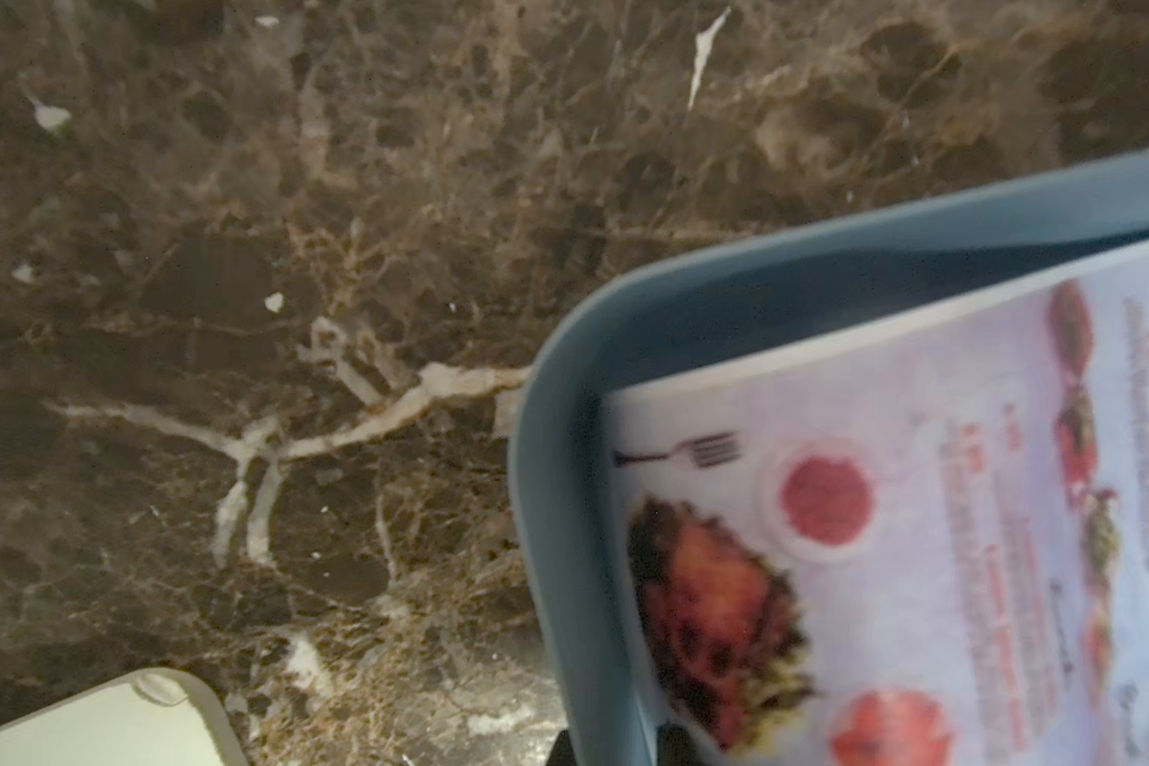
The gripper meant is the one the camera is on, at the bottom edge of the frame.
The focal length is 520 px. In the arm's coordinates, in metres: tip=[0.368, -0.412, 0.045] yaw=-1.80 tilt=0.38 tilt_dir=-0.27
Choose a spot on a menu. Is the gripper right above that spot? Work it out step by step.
Menu: at (1147, 723)
Going straight down, the gripper lands at: (620, 757)
Gap right in the picture ≈ 0.106 m
Gap up in the picture ≈ -0.001 m
Picture right, in the arm's axes = (cos(yaw), sin(yaw)) = (cos(-1.80), sin(-1.80)) = (-0.227, -0.974)
Picture up, in the arm's axes = (-sin(yaw), cos(yaw)) = (0.974, -0.227)
Move = gap right × picture right + gap up × picture up = 0.106 × (-0.227, -0.974) + (-0.001) × (0.974, -0.227) = (-0.025, -0.103) m
Target = tip + move = (0.368, -0.412) + (-0.025, -0.103) = (0.343, -0.515) m
Length of the move = √((-0.025)² + (-0.103)²) = 0.106 m
Lined up (within 0.02 m)? 0.106 ≥ 0.02, so no
